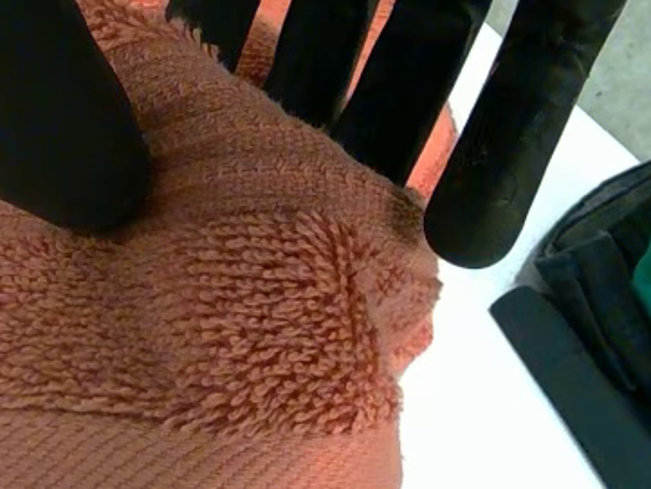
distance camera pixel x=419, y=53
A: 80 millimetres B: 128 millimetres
B
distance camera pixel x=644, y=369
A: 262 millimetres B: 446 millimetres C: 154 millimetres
A
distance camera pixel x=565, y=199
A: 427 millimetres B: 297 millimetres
A
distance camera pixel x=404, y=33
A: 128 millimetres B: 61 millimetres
A
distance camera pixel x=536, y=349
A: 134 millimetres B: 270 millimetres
B
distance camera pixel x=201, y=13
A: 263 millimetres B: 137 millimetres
B
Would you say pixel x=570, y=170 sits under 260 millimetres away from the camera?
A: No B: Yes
A
